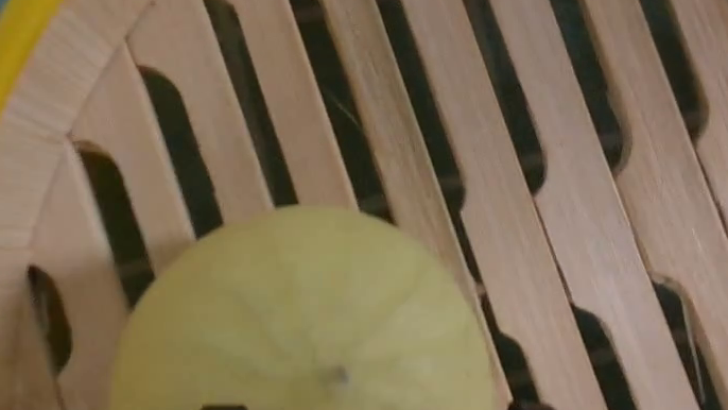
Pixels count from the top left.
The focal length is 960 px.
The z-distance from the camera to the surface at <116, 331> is 15.5 cm.
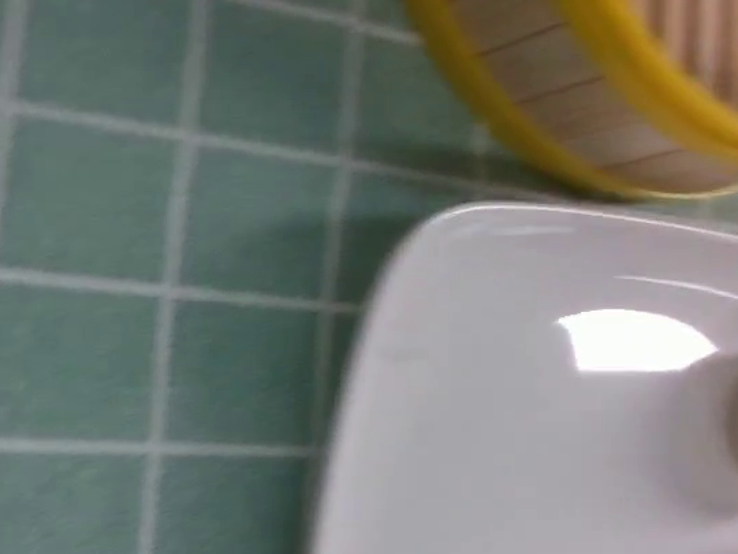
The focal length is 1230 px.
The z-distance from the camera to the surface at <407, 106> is 34.5 cm.
